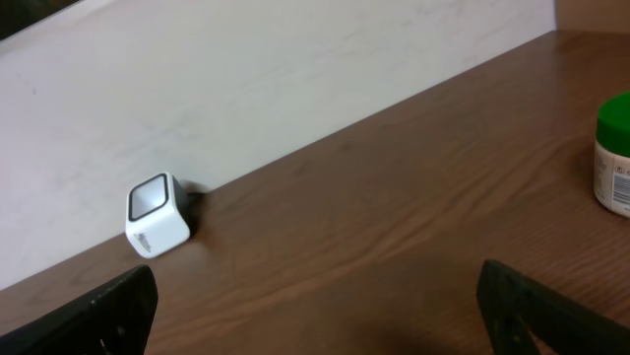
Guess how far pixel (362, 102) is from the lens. 24.2 inches
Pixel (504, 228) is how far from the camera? 11.5 inches
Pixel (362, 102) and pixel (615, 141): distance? 17.5 inches
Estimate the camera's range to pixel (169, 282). 17.3 inches
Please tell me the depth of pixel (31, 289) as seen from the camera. 24.0 inches
